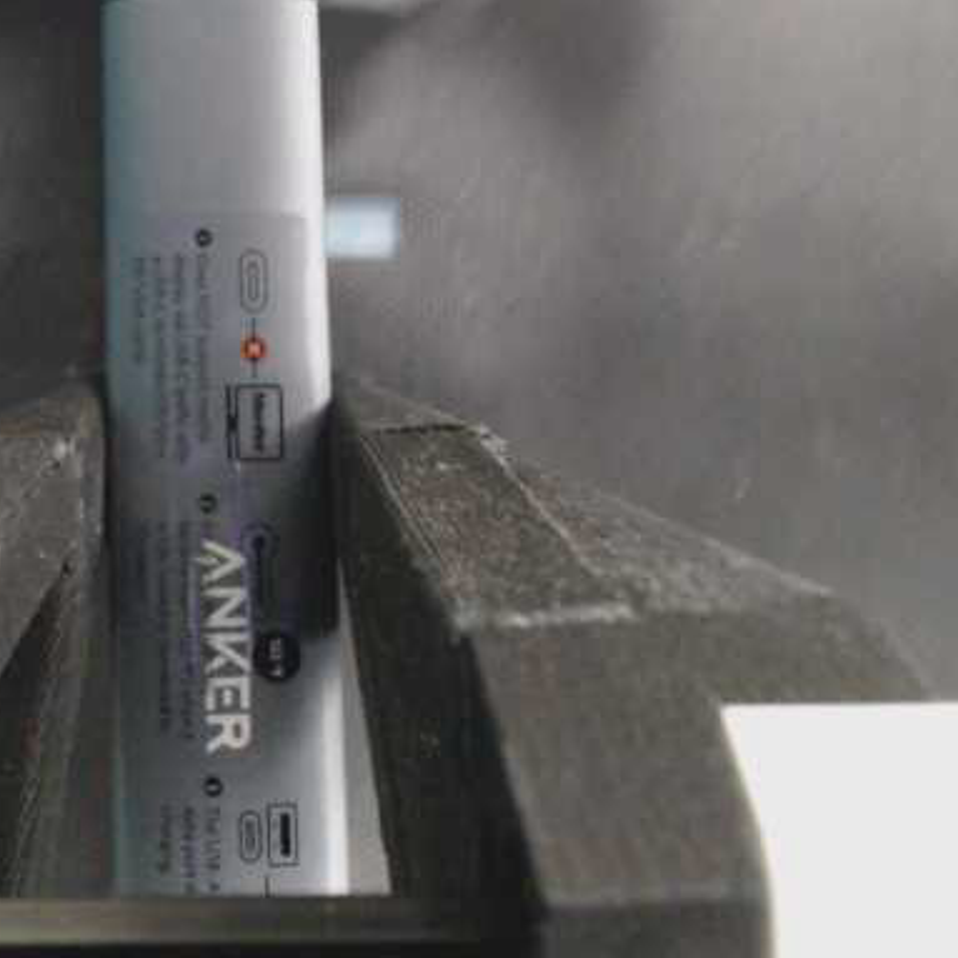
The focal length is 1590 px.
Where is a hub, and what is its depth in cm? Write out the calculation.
Pixel: (218, 236)
Opposite edges: (107, 447), (320, 441)
Span in the image = √((320 − 107)² + (447 − 441)²) = 213 px
Actual span ≈ 1.9 cm
Depth = focal length × actual span ÷ span in the image = 1590 × 1.9 ÷ 213 = 14.2 cm
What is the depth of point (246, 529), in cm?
14.2
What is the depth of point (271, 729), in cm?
14.1
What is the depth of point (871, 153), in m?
0.208
